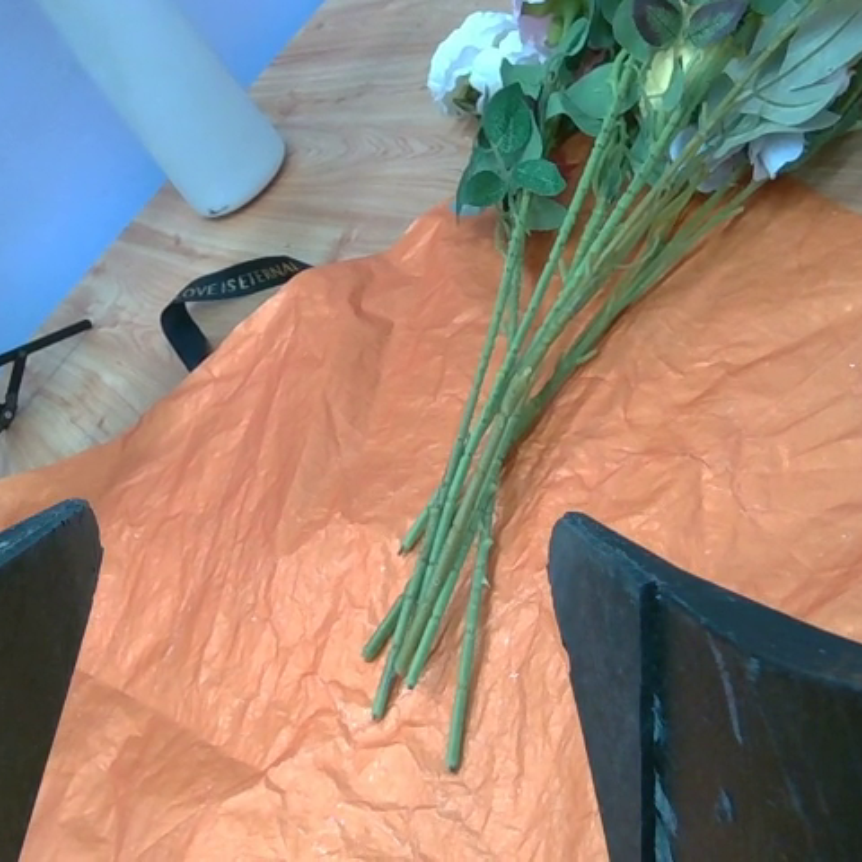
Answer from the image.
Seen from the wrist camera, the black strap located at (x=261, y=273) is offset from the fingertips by 6.1 centimeters left.
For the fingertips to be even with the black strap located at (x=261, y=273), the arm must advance 36.4 centimeters.
